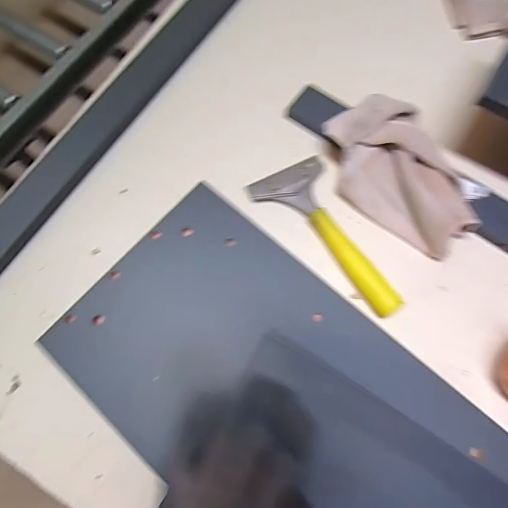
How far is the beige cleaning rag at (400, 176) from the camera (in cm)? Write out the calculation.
Opposite edges: (350, 107), (443, 258)
Physical size ≈ 20.5 cm
Size in the image = √((443 - 350)² + (258 - 107)²) = 177 px
Focal length ≈ 360 px
Depth = focal length × physical size / size in the image = 360 × 20.5 / 177 = 41.7 cm
